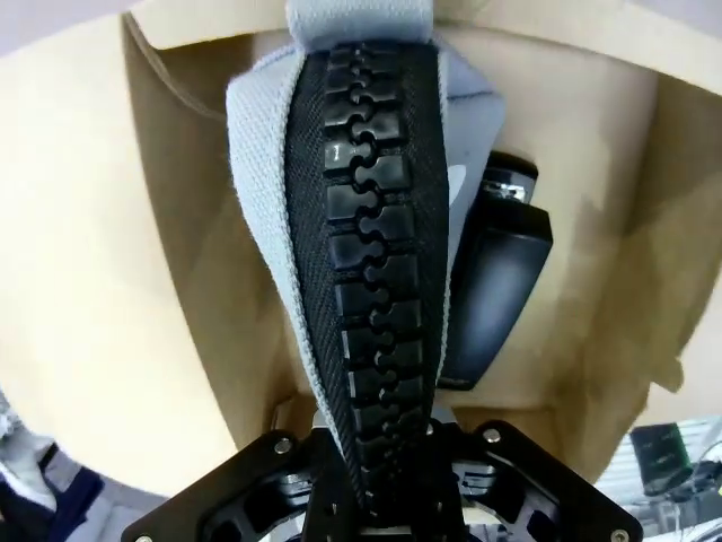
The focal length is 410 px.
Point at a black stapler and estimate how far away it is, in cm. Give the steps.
Pixel: (493, 296)
Opposite edges: (454, 263), (531, 291)
Apparent size = √((531 - 454)² + (291 - 263)²) = 82 px
Physical size ≈ 3.2 cm
Distance from the camera = focal length · physical size / apparent size = 410 · 3.2 / 82 = 16.0 cm
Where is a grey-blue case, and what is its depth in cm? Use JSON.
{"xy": [367, 283], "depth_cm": 6.8}
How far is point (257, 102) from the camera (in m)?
0.07
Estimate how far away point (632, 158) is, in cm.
15.8
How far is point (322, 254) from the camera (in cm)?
6.8
